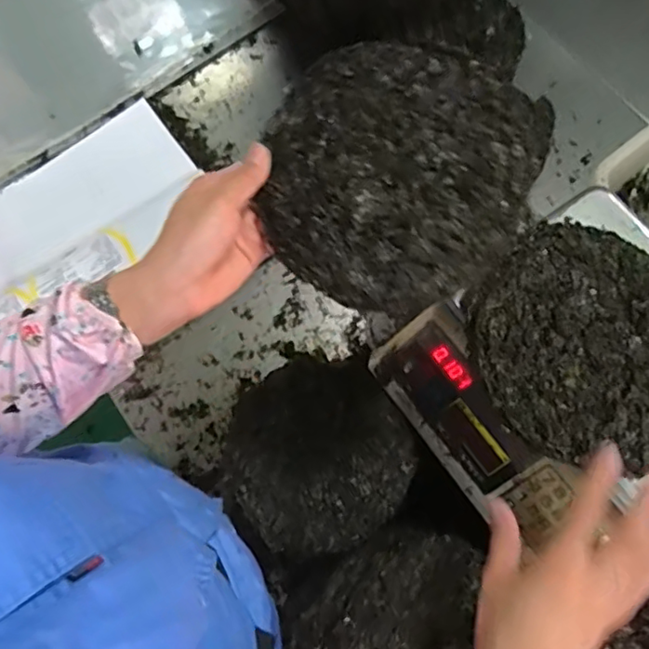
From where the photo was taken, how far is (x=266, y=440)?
62.9 cm

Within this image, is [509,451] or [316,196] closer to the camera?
[316,196]

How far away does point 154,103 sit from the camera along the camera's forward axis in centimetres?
103.2

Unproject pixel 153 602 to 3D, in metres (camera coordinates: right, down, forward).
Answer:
(-0.079, 0.129, 0.267)

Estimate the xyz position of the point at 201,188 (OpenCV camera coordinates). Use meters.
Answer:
(-0.086, -0.095, 0.403)

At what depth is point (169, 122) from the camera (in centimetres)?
102.7

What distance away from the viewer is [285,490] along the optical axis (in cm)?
60.3

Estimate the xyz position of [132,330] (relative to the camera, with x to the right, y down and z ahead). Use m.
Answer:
(-0.129, 0.004, 0.389)

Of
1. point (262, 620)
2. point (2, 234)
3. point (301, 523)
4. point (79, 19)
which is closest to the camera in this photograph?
point (262, 620)

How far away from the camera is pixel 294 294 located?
35.90 inches

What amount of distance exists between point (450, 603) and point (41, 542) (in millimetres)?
369

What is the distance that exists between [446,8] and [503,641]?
78.4 centimetres

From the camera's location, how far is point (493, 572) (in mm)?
390

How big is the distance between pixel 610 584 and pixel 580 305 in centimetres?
22.6

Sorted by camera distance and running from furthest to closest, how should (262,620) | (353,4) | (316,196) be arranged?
(353,4) > (262,620) > (316,196)

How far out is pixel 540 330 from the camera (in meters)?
0.49

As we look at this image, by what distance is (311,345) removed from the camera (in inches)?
34.90

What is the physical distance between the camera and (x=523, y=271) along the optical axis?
0.51 m

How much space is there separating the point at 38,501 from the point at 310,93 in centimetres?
32.6

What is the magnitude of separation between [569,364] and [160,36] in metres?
1.01

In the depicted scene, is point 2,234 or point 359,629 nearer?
point 359,629

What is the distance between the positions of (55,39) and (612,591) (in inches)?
50.78

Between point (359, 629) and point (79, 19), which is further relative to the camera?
point (79, 19)
